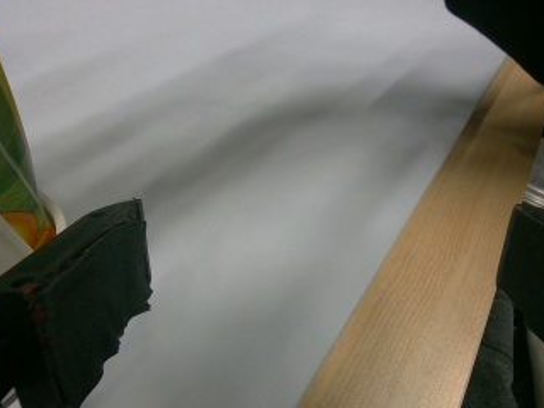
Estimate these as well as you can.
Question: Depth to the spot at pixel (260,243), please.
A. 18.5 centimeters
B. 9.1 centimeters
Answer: A

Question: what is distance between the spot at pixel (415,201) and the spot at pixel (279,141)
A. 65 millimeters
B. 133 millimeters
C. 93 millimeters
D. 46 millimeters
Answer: C

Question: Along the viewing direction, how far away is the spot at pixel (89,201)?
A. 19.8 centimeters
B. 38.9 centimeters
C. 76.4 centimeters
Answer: A

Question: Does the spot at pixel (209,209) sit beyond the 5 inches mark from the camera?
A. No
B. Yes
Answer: B

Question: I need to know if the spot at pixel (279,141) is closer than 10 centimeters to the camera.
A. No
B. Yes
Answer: A

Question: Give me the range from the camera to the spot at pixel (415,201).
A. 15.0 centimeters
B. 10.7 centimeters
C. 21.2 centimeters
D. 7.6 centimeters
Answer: C

